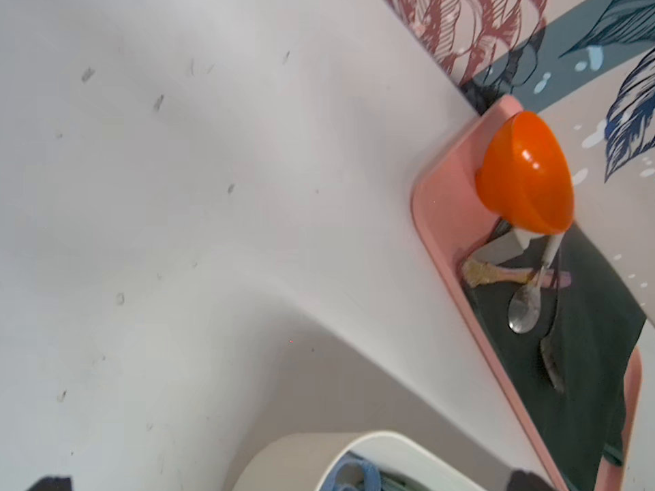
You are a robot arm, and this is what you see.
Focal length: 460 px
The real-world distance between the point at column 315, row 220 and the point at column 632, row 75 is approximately 41.0 centimeters.
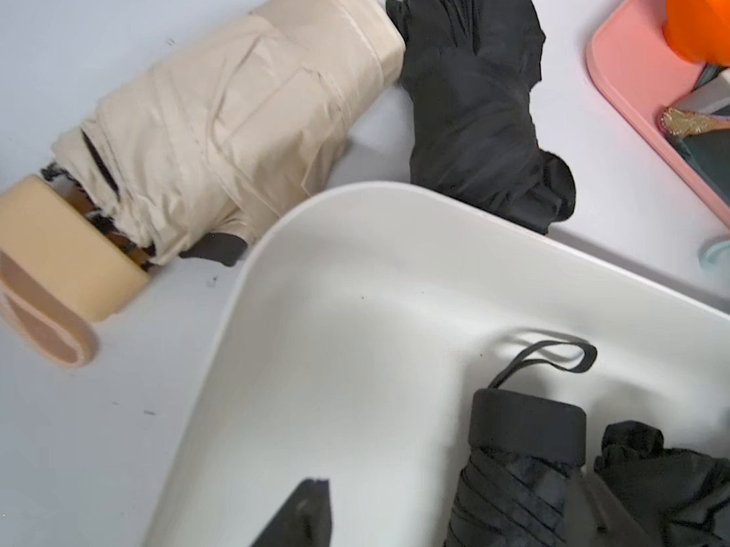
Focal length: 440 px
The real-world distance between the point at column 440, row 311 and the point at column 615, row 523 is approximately 15.4 centimeters.
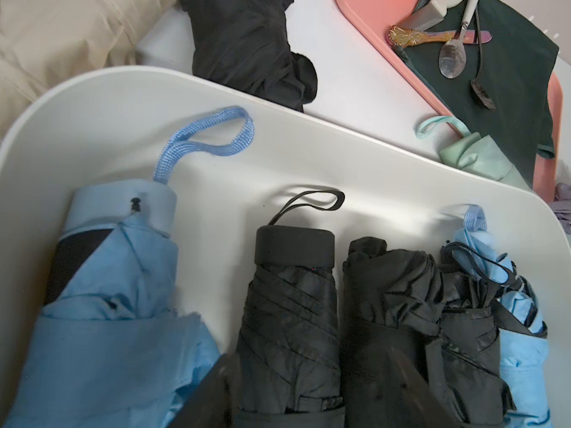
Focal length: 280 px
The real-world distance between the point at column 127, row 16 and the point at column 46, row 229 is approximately 12.0 centimeters.
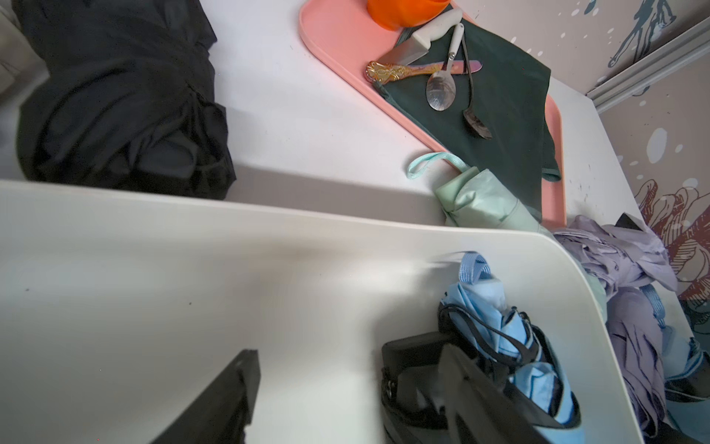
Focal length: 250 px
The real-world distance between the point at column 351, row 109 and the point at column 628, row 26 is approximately 63.8 centimeters.
